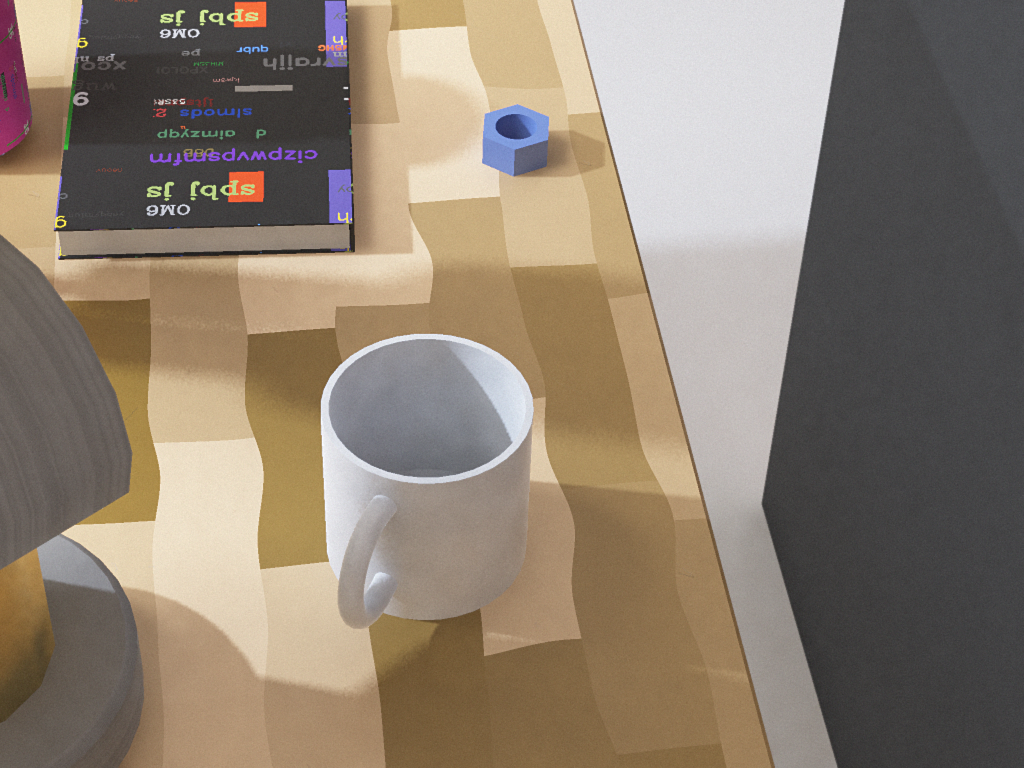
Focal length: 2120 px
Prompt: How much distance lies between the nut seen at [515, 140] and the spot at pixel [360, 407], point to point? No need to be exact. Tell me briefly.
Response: Roughly 23cm in a straight line.

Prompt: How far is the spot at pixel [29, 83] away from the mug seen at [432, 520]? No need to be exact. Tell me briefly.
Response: It comes to 41cm.

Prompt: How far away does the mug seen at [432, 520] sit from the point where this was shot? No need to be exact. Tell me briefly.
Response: Looks like 80cm.

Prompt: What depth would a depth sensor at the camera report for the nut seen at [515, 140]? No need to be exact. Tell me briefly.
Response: The depth is 104cm.

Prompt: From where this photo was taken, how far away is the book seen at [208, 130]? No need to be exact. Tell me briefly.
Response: The book seen at [208, 130] sits about 103cm away.

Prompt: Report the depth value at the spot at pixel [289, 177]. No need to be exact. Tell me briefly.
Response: 101cm from the camera.

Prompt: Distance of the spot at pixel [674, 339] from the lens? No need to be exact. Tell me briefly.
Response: Looks like 216cm.

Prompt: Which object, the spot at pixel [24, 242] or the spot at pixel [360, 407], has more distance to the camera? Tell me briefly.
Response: The more distant is the spot at pixel [24, 242].

